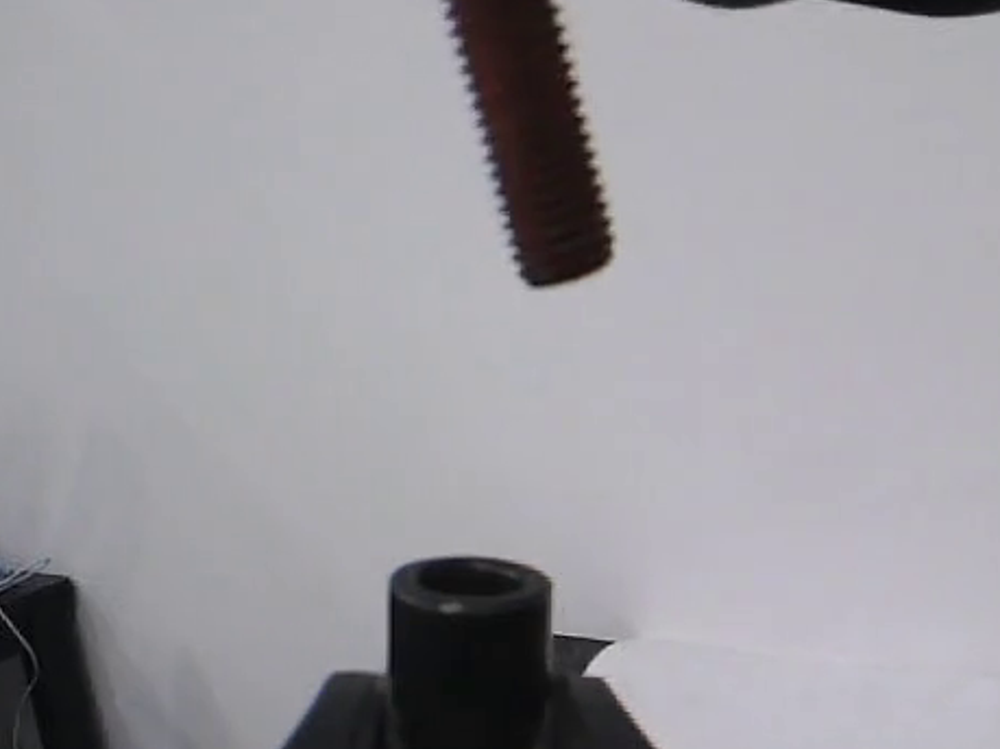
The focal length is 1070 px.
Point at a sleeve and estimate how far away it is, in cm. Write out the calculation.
Pixel: (467, 632)
Opposite edges: (391, 732), (541, 732)
Size in pixels = 541 − 391 = 150 px
Real size ≈ 1.5 cm
Distance from the camera = focal length × real size / size in pixels = 1070 × 1.5 / 150 = 10.7 cm
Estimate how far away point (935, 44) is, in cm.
60.2
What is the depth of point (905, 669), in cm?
72.6
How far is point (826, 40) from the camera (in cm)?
63.9
